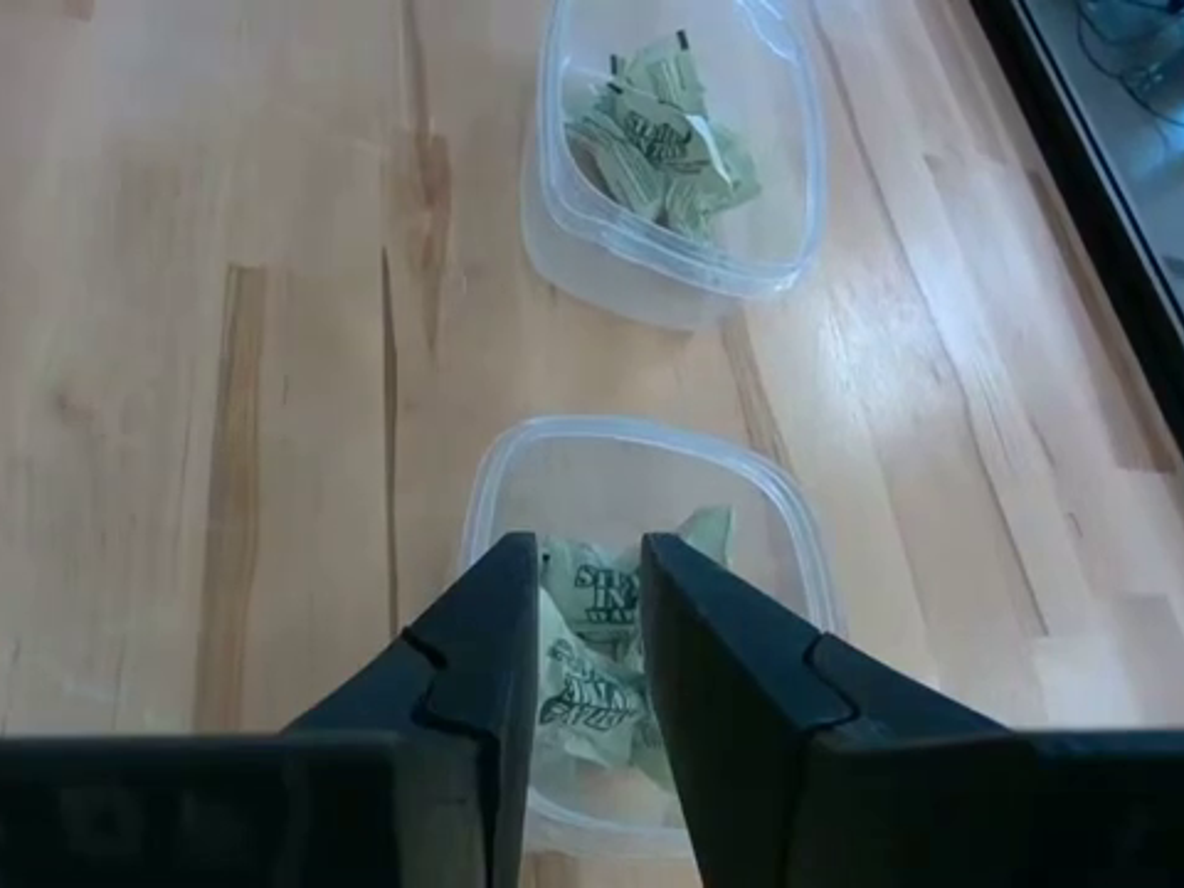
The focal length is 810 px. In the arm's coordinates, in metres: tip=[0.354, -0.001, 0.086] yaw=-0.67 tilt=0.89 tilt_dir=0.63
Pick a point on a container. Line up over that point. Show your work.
Container: at (598, 479)
Where the gripper would land: (443, 701)
Gap right in the picture ≈ 0.023 m
Gap up in the picture ≈ 0.042 m
Picture right, in the arm's axes = (cos(yaw), sin(yaw)) = (cos(-0.67), sin(-0.67)) = (0.784, -0.621)
Picture up, in the arm's axes = (-sin(yaw), cos(yaw)) = (0.621, 0.784)
Move = gap right × picture right + gap up × picture up = 0.023 × (0.784, -0.621) + 0.042 × (0.621, 0.784) = (0.044, 0.019) m
Target = tip + move = (0.354, -0.001) + (0.044, 0.019) = (0.398, 0.018) m
Distance to move = √(0.044² + 0.019²) = 0.048 m
Already lined up (within 0.02 m)? 0.048 ≥ 0.02, so no
